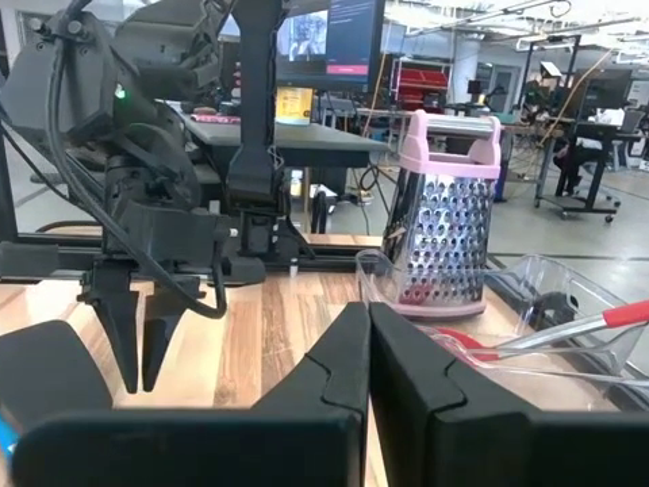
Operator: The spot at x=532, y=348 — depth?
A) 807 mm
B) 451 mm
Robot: B
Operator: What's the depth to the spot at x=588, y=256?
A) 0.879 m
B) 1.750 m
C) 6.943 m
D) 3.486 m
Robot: D
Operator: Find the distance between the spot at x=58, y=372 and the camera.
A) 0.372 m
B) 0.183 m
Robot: A
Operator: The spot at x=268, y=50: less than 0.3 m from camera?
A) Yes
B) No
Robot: B
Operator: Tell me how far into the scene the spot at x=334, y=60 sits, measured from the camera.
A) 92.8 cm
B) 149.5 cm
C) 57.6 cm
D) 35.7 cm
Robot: A
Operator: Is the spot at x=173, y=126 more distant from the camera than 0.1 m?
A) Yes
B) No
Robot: A
